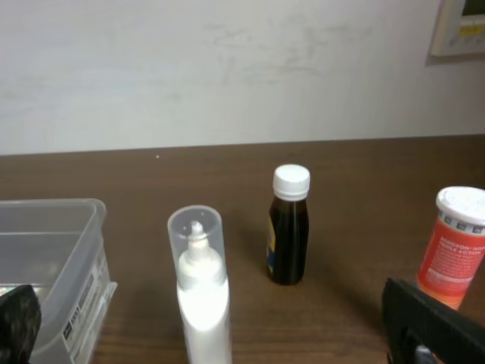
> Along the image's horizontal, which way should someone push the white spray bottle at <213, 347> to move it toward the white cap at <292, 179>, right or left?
Right
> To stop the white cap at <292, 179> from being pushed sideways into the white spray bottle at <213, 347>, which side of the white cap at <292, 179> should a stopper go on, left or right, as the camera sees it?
Left
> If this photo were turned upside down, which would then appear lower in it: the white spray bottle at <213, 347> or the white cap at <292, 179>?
The white cap
